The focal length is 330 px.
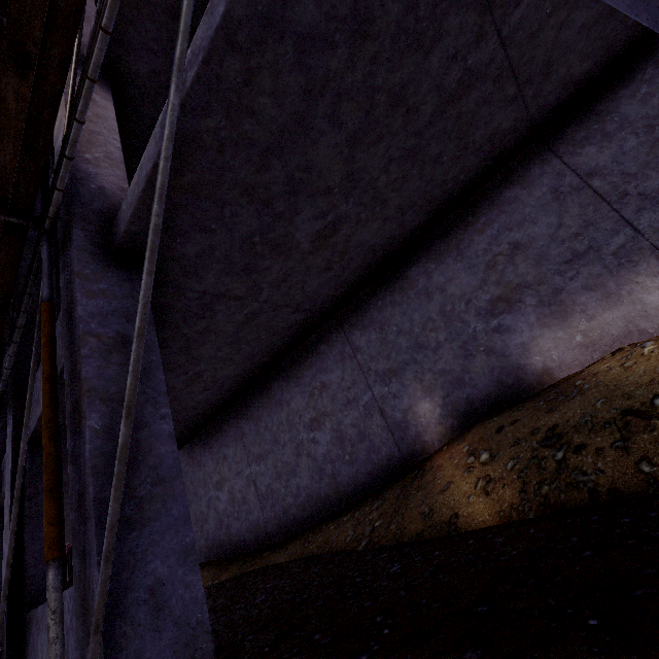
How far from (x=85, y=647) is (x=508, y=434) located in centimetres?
366

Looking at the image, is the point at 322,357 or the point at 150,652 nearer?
the point at 150,652

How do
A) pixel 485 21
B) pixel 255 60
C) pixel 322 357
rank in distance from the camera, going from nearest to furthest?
1. pixel 255 60
2. pixel 485 21
3. pixel 322 357

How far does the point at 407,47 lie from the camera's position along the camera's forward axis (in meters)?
2.74

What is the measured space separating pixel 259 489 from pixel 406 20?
26.7 feet

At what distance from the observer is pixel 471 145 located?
3.96m

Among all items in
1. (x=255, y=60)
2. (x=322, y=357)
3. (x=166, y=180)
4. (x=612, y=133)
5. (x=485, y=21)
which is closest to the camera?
(x=166, y=180)

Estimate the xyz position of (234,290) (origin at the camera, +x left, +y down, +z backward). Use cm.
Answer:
(133, -54, -459)

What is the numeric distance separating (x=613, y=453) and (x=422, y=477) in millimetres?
2388

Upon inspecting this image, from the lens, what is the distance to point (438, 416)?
4.91 m

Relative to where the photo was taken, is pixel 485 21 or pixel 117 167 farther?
pixel 117 167

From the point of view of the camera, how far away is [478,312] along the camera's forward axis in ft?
15.2

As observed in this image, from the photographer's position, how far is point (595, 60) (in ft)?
11.8

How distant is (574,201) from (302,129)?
3381 mm

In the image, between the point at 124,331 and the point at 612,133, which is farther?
the point at 612,133

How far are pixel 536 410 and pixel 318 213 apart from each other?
125 inches

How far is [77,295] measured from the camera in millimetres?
2916

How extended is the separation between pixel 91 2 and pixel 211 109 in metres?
6.85

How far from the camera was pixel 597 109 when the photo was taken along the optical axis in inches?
154

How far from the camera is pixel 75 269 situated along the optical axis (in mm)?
3047

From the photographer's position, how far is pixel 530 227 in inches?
169

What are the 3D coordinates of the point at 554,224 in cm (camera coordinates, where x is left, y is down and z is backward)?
(-281, -131, -412)

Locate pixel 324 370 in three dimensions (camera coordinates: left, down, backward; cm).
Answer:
(9, 80, -648)
